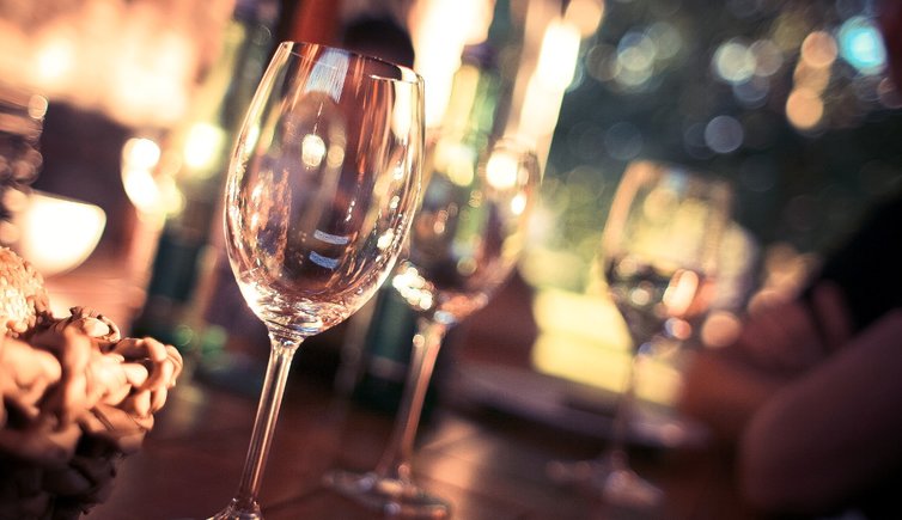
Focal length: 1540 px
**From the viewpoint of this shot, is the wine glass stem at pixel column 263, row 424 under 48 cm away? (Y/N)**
N

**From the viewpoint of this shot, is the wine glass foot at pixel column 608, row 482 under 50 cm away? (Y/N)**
N

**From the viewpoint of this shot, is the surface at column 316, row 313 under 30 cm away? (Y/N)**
N

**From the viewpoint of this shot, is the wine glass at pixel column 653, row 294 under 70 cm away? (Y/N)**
N

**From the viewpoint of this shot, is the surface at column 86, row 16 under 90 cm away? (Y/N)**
N

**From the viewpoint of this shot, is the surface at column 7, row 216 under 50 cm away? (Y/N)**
N

